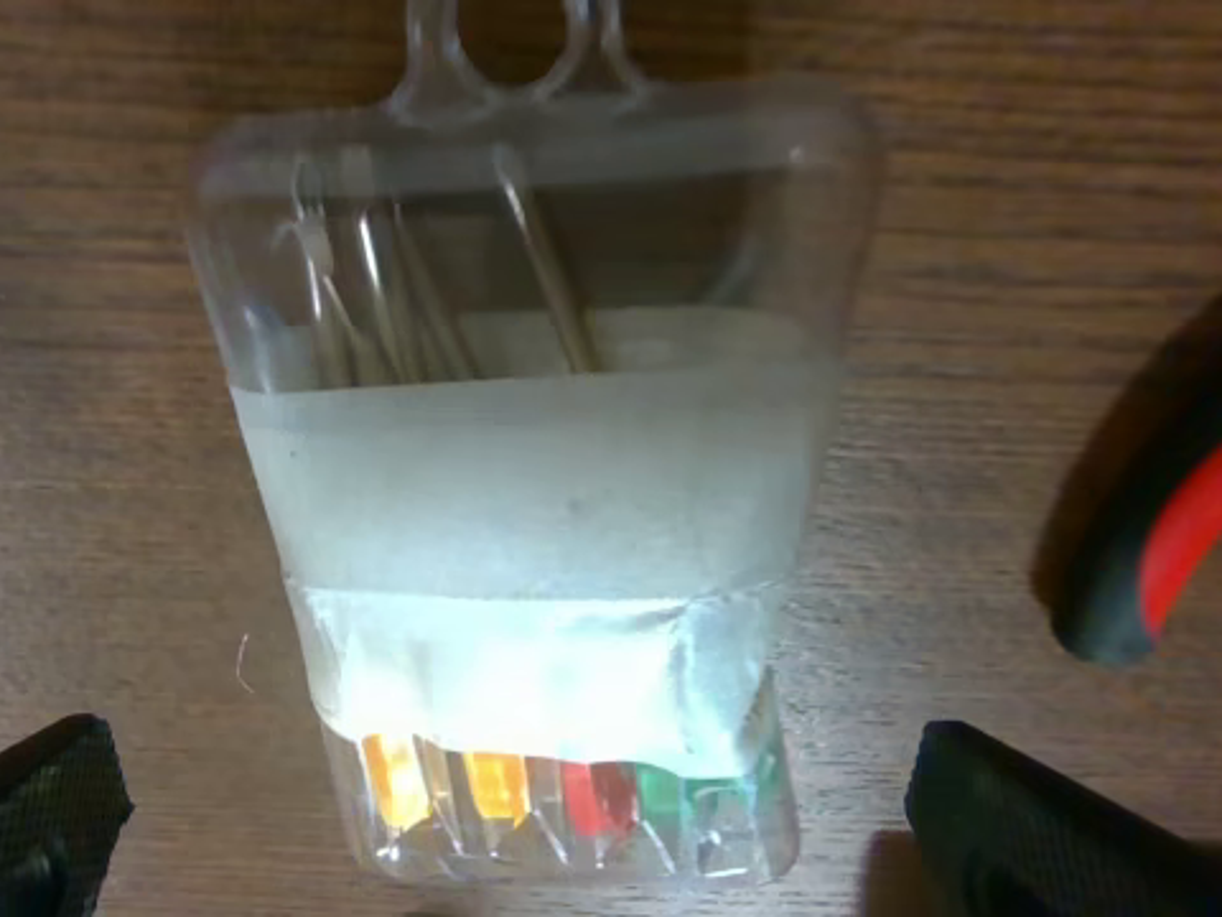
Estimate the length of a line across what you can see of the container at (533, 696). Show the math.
Real span ~ 6.1 cm
Edges: (246, 438), (824, 443)
Span in the image = sqrt((824 - 246)**2 + (443 - 438)**2) = 578 px
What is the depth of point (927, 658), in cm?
14.0
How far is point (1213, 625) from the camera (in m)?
0.138
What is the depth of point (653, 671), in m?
0.095
